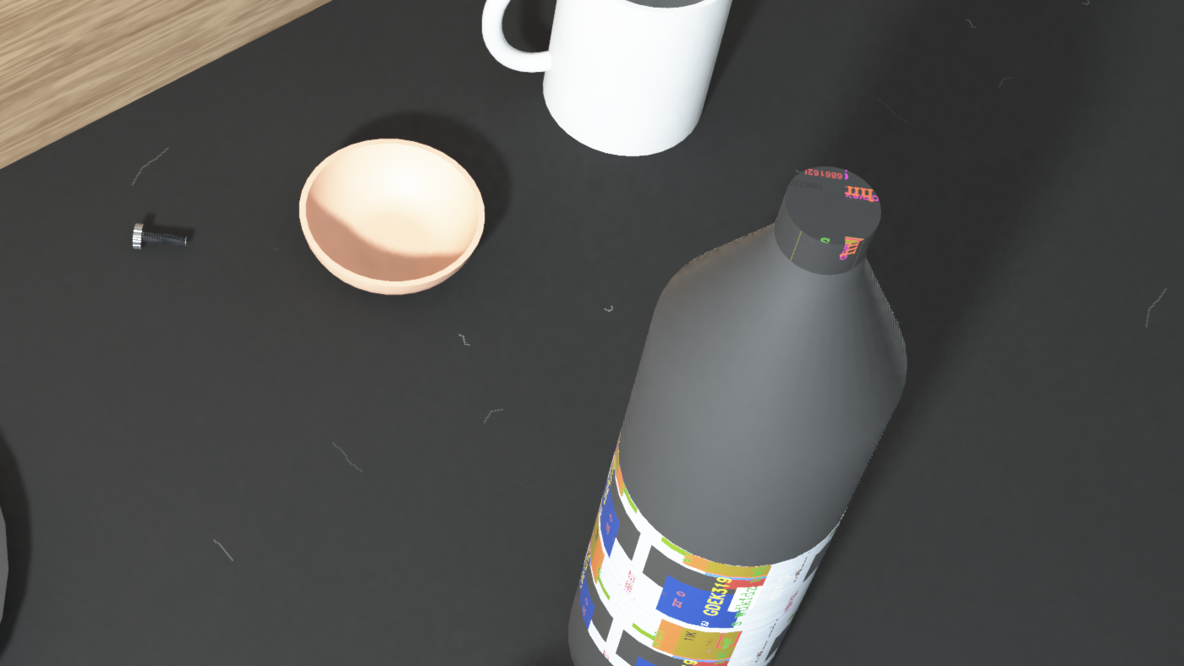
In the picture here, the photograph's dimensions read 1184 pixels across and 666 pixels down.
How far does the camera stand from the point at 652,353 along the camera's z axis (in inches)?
26.43

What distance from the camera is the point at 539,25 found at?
1.057 metres

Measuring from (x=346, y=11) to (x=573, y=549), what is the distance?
329 millimetres

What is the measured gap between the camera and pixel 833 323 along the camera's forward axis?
0.632 m

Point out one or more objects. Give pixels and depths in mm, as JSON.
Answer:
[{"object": "bowl", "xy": [391, 215], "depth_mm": 971}]

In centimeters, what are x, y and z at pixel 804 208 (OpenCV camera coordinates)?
(6.5, -3.8, 61.1)

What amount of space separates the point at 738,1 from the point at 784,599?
43.3 cm

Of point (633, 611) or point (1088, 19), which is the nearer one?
point (633, 611)

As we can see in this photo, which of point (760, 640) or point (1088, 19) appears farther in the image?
point (1088, 19)

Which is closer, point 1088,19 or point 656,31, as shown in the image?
point 656,31

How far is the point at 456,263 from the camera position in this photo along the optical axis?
929 mm

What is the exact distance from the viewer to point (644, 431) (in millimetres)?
694

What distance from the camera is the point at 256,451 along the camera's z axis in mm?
894

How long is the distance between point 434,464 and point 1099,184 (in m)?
0.390

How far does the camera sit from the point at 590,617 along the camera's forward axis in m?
0.814

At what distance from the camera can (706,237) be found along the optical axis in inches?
39.13

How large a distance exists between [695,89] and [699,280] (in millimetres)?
347

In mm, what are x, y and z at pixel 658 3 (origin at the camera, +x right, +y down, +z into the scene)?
(34, -170, 1036)
